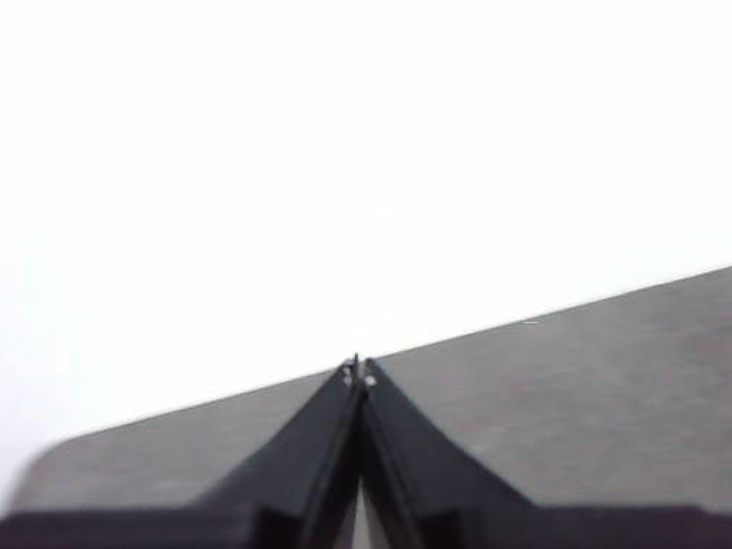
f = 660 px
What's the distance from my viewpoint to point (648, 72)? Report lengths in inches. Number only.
30.9

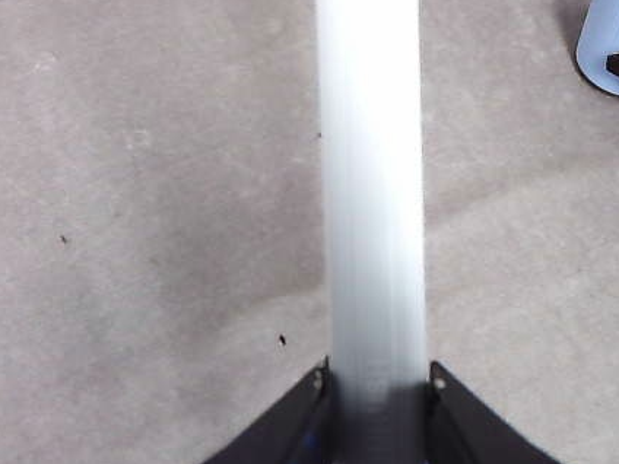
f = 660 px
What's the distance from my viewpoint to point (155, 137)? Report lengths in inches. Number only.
15.1

